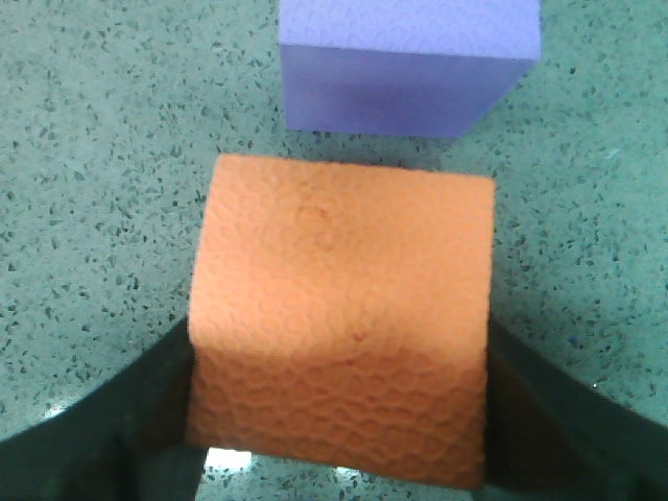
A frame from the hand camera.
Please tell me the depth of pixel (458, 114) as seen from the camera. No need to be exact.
Approximately 15 centimetres.

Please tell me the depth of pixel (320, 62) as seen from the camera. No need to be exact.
Approximately 12 centimetres.

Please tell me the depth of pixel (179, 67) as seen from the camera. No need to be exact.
Approximately 17 centimetres.

